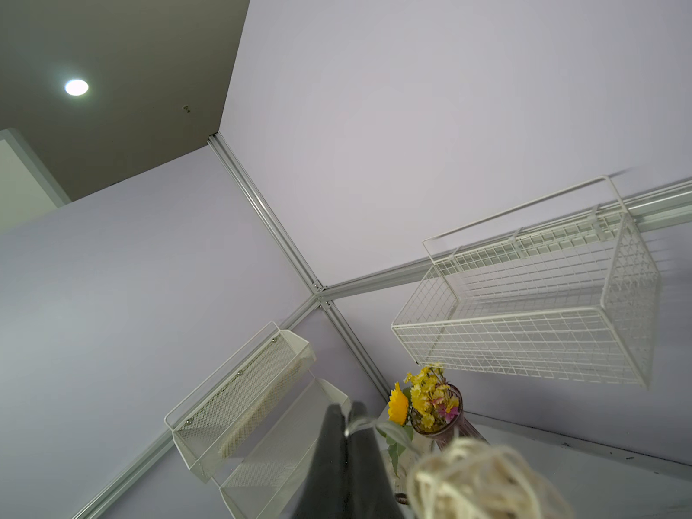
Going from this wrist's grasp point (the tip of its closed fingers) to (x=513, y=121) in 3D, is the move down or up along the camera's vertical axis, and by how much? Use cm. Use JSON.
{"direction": "up", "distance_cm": 20.4}

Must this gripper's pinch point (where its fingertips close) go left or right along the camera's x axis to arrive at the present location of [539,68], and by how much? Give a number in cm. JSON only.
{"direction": "right", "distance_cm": 20.9}

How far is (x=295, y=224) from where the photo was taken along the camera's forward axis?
0.819 metres

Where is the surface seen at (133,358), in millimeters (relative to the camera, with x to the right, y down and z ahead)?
(-484, 211, 663)

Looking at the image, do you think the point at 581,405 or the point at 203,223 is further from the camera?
the point at 203,223

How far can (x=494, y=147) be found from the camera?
379 mm

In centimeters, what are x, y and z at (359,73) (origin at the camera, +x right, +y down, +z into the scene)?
(2.1, -26.9, 44.6)

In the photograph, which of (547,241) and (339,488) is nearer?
(339,488)

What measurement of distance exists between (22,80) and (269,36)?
1.769m

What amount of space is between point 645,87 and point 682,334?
28.5 cm

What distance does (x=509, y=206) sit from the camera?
0.407 meters

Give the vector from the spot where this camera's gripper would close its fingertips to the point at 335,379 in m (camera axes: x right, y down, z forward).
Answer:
(-0.033, 0.297, 0.815)

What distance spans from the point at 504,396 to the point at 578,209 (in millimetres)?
434

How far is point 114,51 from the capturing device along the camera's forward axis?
1605mm

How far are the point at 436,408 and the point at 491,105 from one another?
0.419 meters

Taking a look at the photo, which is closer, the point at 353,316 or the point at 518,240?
the point at 518,240

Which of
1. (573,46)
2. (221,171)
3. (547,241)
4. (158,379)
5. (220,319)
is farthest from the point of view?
(221,171)

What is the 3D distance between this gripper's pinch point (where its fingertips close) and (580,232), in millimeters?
377

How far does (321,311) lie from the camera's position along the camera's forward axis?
3.035 ft

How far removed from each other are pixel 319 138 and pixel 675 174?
501 mm

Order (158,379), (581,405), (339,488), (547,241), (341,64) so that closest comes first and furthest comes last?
(339,488)
(547,241)
(341,64)
(581,405)
(158,379)

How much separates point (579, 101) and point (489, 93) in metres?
0.092

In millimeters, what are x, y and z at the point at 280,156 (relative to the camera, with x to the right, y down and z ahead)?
(-158, -232, 698)

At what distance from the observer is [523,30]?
0.993 feet

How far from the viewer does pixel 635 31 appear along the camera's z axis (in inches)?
10.15

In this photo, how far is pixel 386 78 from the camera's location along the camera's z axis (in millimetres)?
423

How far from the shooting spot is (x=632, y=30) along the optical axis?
258 millimetres
